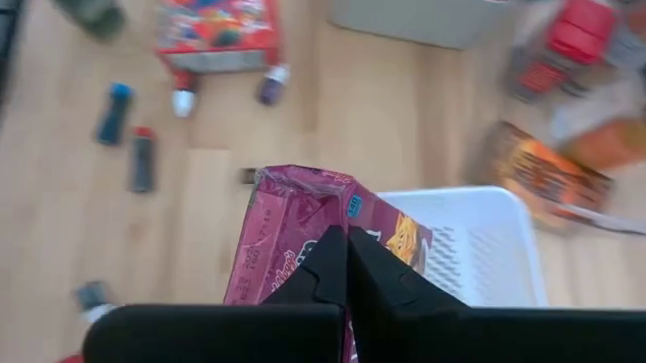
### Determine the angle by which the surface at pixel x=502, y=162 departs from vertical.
About 77 degrees

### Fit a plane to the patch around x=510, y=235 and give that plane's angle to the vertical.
About 2 degrees

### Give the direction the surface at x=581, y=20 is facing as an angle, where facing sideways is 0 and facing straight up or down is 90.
About 89 degrees

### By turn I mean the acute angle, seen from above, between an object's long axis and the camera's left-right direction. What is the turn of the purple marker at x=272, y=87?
About 64 degrees

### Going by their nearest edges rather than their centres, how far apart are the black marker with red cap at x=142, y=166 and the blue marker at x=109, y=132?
About 0.7 in

